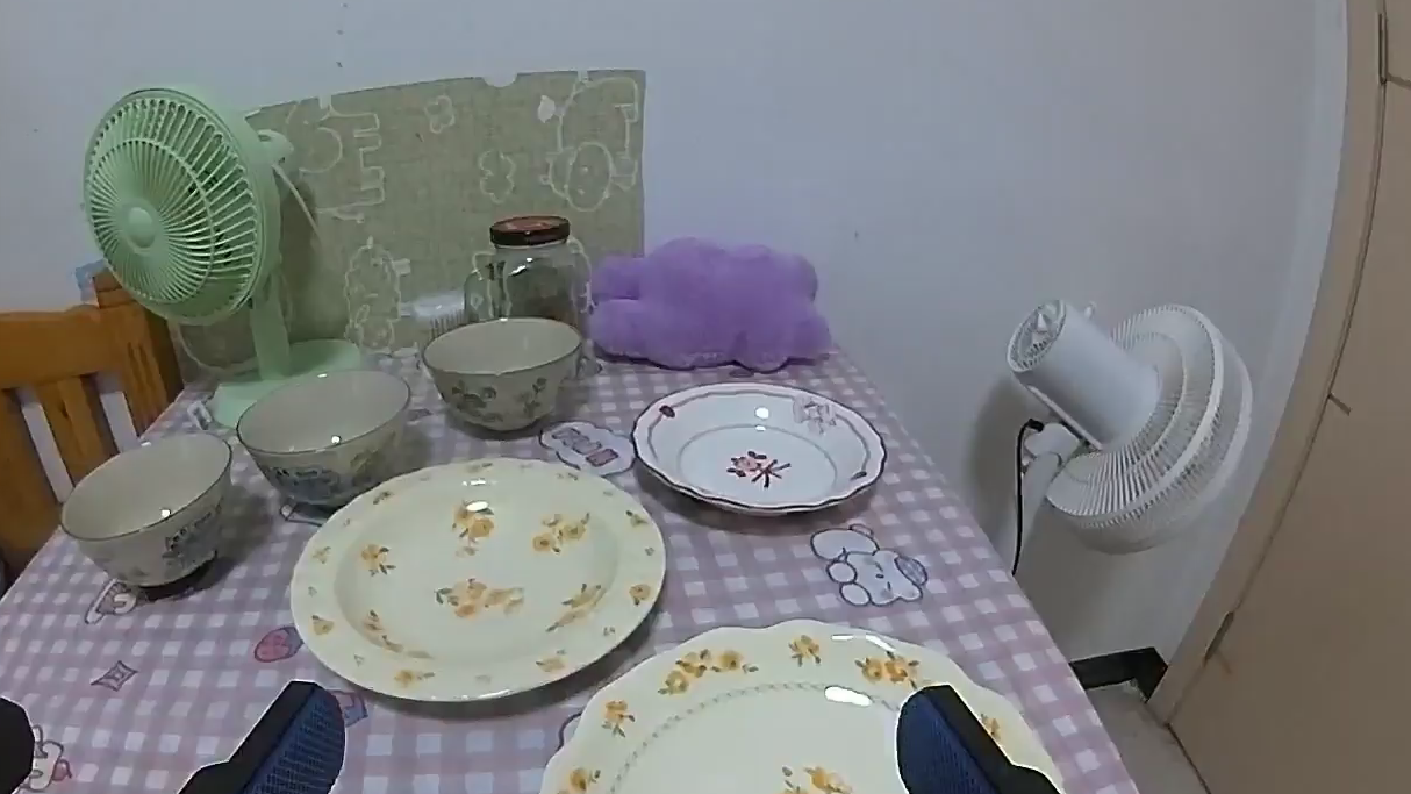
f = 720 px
(1) A crop window is centered on the white fan seen at 1150,401. To re-center it on the purple plush toy seen at 692,301, which way should it slide, left or right?
Solution: left
(2) If I put my fingers on the right side of the purple plush toy seen at 692,301, from the camera's view, are they between the purple plush toy seen at 692,301 and the white fan seen at 1150,401?
Solution: yes
